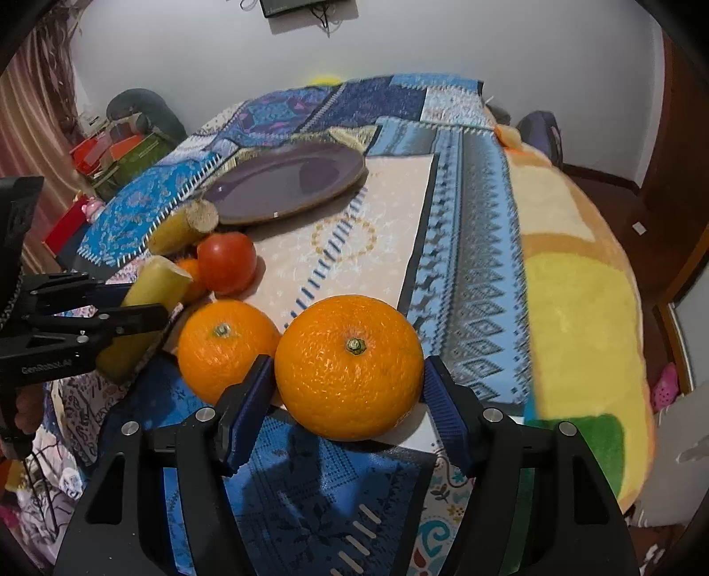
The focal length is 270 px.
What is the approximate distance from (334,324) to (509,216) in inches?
7.66

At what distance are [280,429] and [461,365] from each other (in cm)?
10.7

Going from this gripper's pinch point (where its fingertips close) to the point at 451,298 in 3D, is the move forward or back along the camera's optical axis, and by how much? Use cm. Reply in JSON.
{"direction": "forward", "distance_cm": 4.0}

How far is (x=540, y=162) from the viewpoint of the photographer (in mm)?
243

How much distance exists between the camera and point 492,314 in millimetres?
156

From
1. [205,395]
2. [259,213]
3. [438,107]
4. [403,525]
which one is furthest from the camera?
[438,107]

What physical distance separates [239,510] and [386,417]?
9.7cm

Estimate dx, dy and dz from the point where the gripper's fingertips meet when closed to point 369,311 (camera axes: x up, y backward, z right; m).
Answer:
(0.029, 0.015, 0.009)

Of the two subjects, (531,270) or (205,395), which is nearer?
(205,395)

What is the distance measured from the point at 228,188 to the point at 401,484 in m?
0.34

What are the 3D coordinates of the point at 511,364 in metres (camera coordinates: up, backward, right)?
(-0.040, -0.132, 0.094)

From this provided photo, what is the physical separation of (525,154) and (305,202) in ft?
0.92

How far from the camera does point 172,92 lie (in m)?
1.01

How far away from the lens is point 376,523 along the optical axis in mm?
97

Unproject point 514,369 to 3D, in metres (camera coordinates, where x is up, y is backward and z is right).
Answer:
(-0.043, -0.130, 0.095)

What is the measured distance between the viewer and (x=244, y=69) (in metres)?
0.96

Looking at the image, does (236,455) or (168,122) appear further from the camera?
(168,122)

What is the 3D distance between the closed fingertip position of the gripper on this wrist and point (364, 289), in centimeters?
7.1

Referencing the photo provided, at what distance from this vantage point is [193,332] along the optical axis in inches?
5.16

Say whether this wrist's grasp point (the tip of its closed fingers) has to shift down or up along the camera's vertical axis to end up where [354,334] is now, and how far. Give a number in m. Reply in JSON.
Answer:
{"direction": "up", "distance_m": 0.021}

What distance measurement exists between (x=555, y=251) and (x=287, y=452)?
0.789 ft

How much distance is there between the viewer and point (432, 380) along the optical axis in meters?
0.10

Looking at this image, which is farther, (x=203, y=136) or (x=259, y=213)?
(x=203, y=136)

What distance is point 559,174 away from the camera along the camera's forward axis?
0.759 feet

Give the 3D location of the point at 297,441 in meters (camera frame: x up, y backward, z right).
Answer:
(-0.079, -0.130, -0.026)

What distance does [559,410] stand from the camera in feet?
0.36

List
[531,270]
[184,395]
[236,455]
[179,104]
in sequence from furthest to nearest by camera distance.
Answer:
[179,104]
[531,270]
[184,395]
[236,455]
